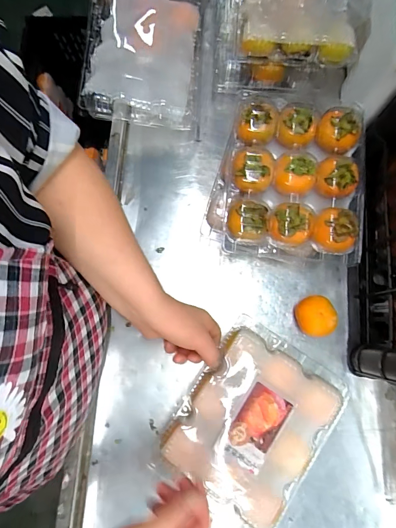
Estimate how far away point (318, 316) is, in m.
0.435
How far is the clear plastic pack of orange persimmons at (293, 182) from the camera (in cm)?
45.3
